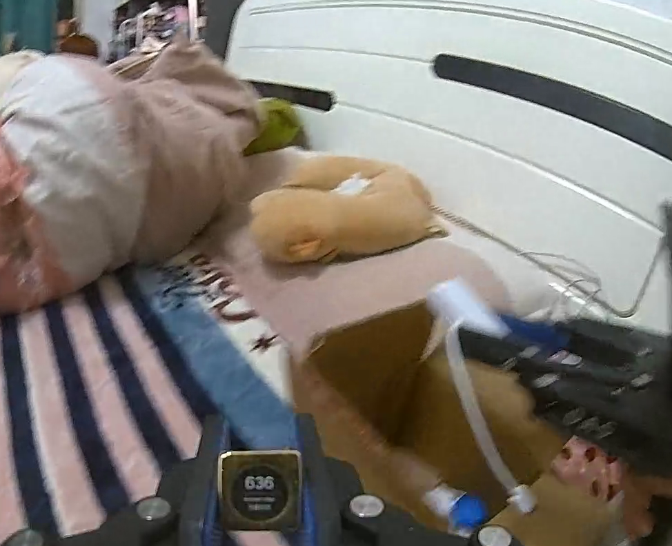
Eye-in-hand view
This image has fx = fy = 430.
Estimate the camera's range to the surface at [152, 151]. 54.5 centimetres
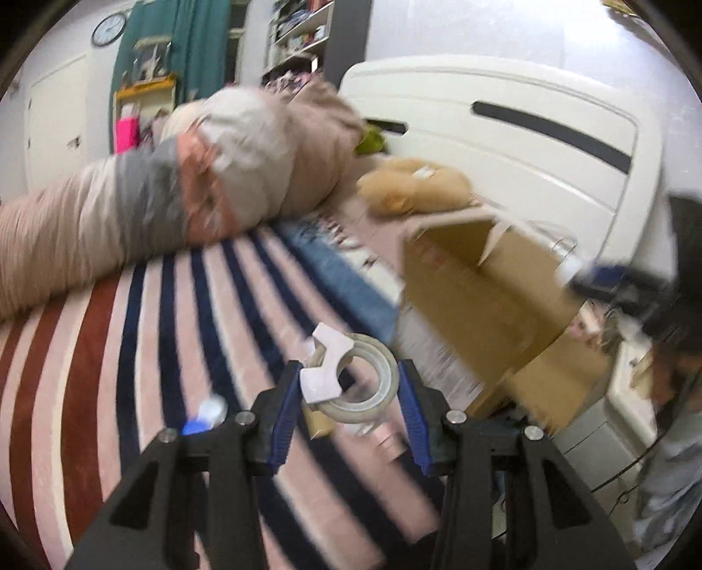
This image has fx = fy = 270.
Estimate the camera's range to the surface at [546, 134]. 48.6 centimetres
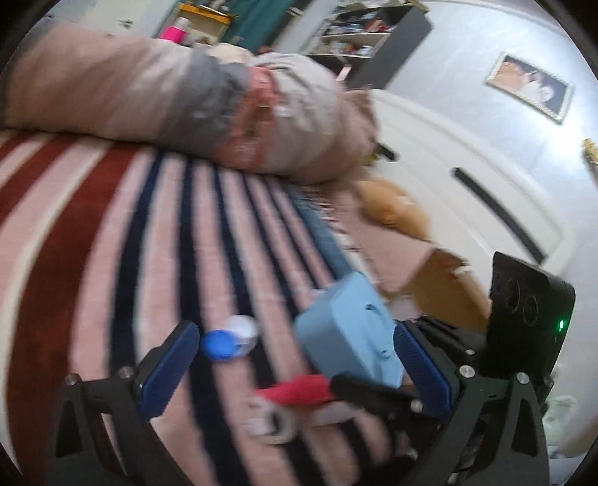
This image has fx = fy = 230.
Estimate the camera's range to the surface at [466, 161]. 75.7 centimetres
